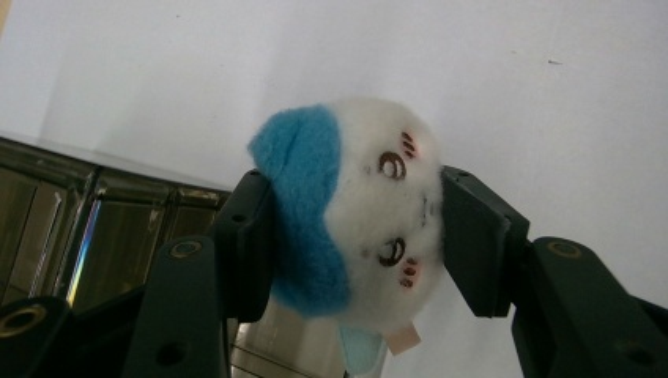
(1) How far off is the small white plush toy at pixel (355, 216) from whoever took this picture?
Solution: Approximately 7.2 cm.
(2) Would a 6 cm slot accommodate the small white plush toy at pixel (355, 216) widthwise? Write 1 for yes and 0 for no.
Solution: 1
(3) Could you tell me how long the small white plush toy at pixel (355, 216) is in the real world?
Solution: Approximately 7.1 cm.
